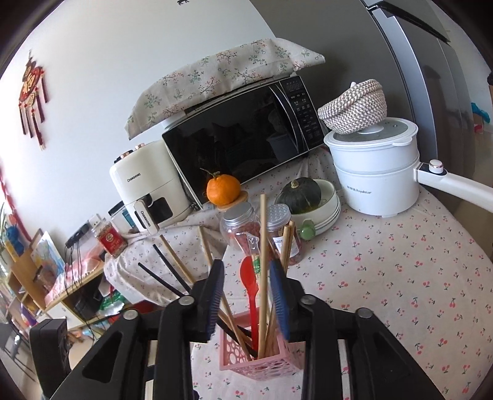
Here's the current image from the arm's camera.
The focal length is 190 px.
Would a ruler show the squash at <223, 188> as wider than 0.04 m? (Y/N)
Y.

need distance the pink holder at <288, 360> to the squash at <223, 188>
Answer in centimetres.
36.0 cm or so.

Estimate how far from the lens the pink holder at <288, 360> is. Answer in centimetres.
16.7 cm from the camera.

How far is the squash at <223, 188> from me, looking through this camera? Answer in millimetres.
Depth: 426 mm.

